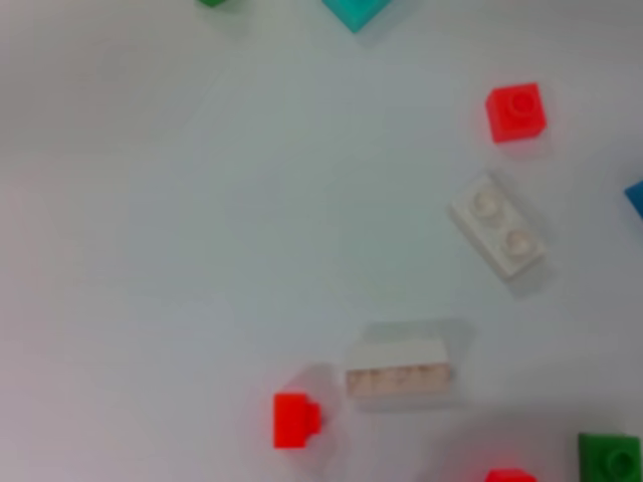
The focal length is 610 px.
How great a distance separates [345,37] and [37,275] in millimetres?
134

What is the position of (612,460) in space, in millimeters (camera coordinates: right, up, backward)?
(84, -64, -182)

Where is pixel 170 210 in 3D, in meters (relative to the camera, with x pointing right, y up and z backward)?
(-0.054, 0.012, -0.208)

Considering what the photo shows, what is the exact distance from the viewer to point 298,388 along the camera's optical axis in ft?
0.65

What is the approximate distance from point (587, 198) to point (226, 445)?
0.14 m

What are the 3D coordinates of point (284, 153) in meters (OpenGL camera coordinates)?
(-0.015, 0.032, -0.211)

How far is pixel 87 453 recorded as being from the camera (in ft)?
0.64

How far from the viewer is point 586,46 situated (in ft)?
0.71

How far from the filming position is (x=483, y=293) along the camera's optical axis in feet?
0.66

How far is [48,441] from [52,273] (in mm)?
54

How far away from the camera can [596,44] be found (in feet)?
0.71

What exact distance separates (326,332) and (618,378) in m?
0.09

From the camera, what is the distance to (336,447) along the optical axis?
193 millimetres

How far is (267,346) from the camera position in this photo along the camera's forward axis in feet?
0.65

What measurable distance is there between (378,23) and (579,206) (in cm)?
9.5

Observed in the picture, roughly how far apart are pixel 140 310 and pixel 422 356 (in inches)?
3.66

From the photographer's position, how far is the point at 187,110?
21.4cm

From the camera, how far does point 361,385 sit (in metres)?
0.19
